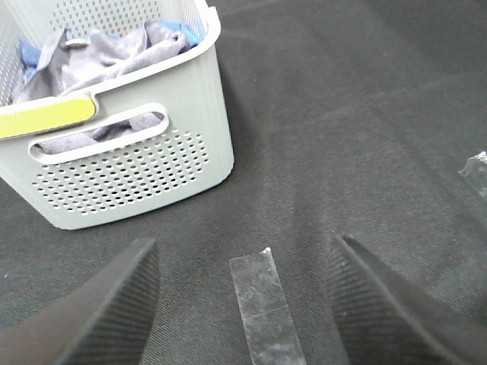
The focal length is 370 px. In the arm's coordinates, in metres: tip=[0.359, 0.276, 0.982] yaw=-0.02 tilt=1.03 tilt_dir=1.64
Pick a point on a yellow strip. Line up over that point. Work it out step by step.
Yellow strip: at (46, 117)
Spot straight below the gripper: below the image
Error right in the image ≈ -0.164 m
Error up in the image ≈ 0.163 m
Image right, in the arm's axes = (cos(yaw), sin(yaw)) = (cos(-0.02), sin(-0.02)) = (1.000, -0.020)
Image up, in the arm's axes = (-sin(yaw), cos(yaw)) = (0.020, 1.000)
Move = error right × image right + error up × image up = -0.164 × (1.000, -0.020) + 0.163 × (0.020, 1.000) = (-0.161, 0.166) m
New position = tip + move = (0.359, 0.276) + (-0.161, 0.166) = (0.198, 0.442) m
Distance to move = √((-0.161)² + 0.166²) = 0.231 m
Already lined up (within 0.02 m)? 0.231 ≥ 0.02, so no
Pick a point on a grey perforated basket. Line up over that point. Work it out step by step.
Grey perforated basket: at (145, 163)
Spot straight below the gripper: below the image
Error right in the image ≈ -0.118 m
Error up in the image ≈ 0.185 m
Image right, in the arm's axes = (cos(yaw), sin(yaw)) = (cos(-0.02), sin(-0.02)) = (1.000, -0.020)
Image up, in the arm's axes = (-sin(yaw), cos(yaw)) = (0.020, 1.000)
Move = error right × image right + error up × image up = -0.118 × (1.000, -0.020) + 0.185 × (0.020, 1.000) = (-0.114, 0.187) m
New position = tip + move = (0.359, 0.276) + (-0.114, 0.187) = (0.245, 0.463) m
Distance to move = √((-0.114)² + 0.187²) = 0.219 m
Already lined up (within 0.02 m)? 0.219 ≥ 0.02, so no
